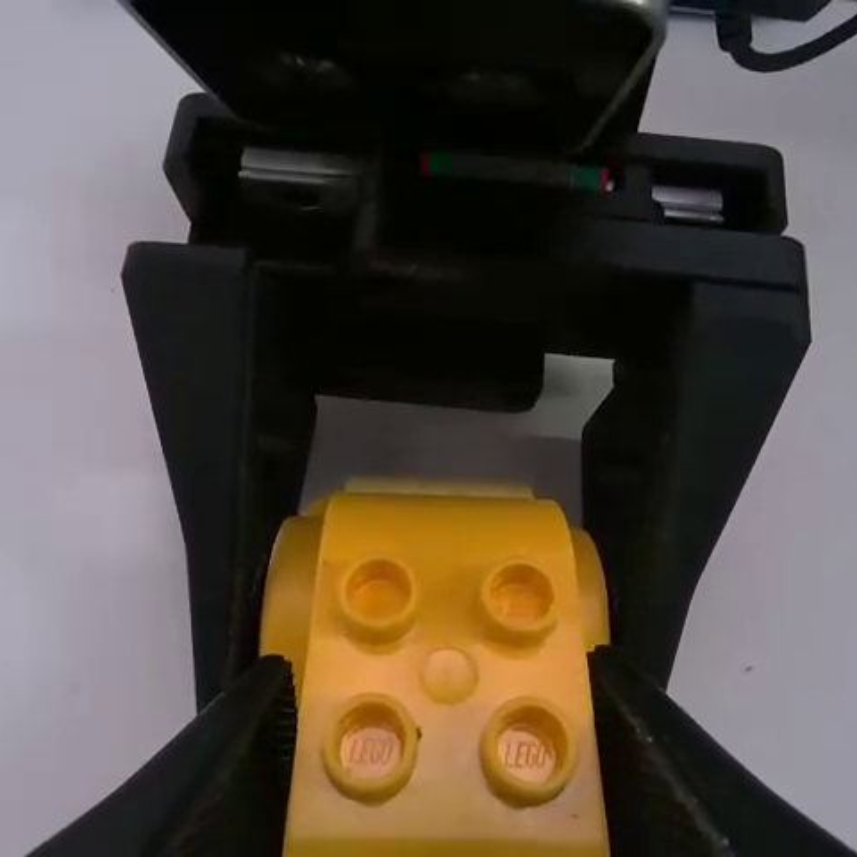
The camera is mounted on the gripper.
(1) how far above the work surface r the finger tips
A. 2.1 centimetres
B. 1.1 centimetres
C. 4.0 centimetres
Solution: C. 4.0 centimetres
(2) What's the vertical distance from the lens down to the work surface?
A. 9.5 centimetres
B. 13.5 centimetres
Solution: B. 13.5 centimetres
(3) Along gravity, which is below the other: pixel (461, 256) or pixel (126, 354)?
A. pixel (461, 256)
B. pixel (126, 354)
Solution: B. pixel (126, 354)
